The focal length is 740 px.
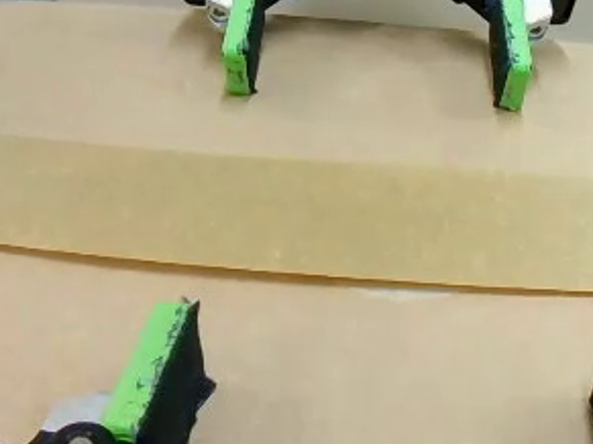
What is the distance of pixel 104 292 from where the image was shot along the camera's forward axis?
0.165 m

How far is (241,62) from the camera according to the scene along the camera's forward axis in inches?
9.15

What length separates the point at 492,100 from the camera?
0.777 ft

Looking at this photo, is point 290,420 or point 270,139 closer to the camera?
point 290,420

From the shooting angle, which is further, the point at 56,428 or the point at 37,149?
the point at 37,149

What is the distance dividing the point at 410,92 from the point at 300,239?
80mm

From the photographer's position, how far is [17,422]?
0.444 ft

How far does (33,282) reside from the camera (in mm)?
167

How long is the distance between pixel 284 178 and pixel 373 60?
76 millimetres

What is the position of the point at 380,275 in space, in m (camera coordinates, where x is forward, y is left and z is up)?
(0.176, -0.020, -0.013)

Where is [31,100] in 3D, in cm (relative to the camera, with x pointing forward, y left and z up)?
(23.9, 9.1, 4.0)

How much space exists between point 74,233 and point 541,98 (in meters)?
0.157

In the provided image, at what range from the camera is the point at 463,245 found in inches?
7.21

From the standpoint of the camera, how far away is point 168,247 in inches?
6.96

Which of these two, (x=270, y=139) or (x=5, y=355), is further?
(x=270, y=139)

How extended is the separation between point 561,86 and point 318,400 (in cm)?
15.5

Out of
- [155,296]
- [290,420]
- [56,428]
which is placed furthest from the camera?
[155,296]

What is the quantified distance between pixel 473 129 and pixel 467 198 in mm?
36

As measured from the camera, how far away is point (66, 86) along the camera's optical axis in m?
0.245

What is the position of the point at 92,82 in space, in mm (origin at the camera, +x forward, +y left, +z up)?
(246, 71, 47)

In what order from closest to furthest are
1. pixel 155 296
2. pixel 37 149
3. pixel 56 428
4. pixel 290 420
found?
pixel 56 428 < pixel 290 420 < pixel 155 296 < pixel 37 149

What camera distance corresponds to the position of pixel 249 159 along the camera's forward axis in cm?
21.2

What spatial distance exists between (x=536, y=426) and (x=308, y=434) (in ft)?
0.146
